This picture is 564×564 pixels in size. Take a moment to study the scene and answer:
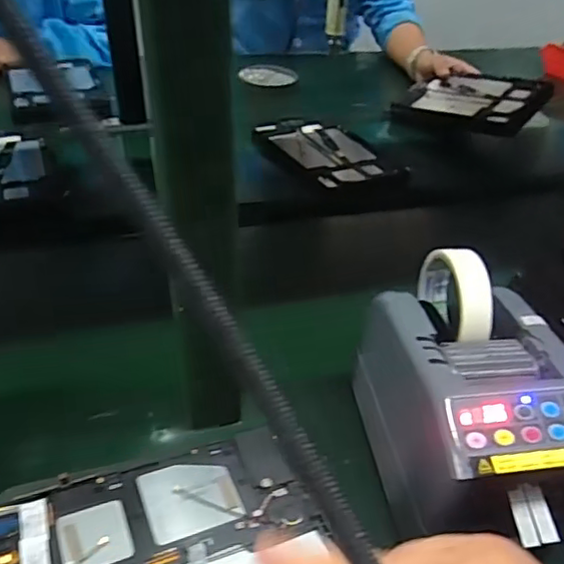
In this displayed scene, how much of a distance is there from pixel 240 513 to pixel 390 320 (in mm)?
185

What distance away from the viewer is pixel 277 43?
58.43 inches

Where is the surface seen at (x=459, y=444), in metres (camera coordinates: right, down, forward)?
(0.099, 0.090, 0.307)

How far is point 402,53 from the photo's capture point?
1.381 metres

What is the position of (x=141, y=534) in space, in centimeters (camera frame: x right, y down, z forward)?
(-6.2, 11.3, 25.4)

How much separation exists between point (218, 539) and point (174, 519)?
0.077 ft

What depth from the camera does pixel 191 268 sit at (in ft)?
0.358

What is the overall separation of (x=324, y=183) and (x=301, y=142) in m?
0.135

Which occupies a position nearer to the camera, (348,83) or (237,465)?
(237,465)

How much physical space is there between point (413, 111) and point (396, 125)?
57mm

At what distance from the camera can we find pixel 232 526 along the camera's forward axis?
0.843 feet

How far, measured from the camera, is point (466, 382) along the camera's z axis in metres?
0.338

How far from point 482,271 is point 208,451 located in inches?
8.62

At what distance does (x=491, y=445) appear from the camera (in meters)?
0.308

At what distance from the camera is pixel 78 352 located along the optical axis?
0.575 m

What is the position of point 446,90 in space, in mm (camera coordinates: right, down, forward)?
(312, -351, 1117)

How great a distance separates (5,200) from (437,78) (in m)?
0.812

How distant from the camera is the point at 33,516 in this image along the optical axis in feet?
0.844

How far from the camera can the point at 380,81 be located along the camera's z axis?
1.465m

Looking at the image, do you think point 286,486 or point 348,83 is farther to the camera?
point 348,83
